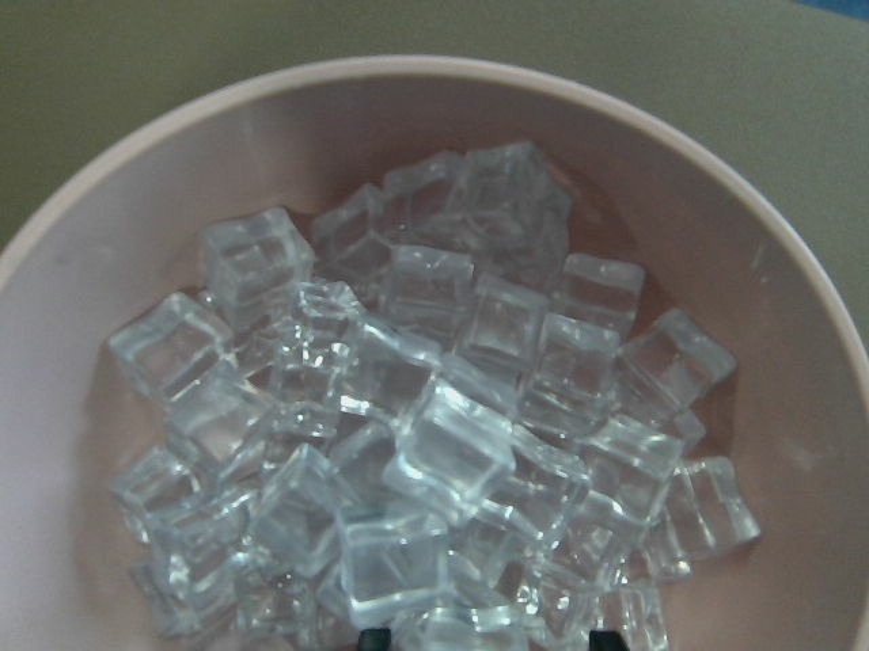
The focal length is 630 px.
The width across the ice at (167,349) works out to 0.028 m.
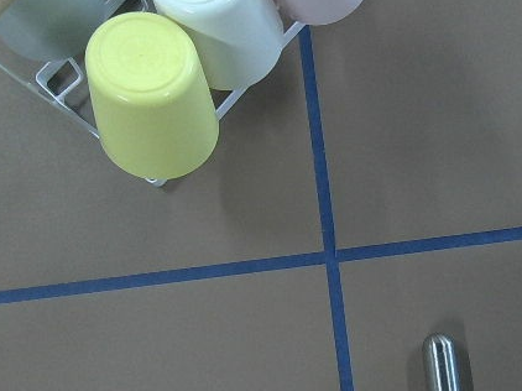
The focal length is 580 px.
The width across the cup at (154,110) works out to 0.064 m.
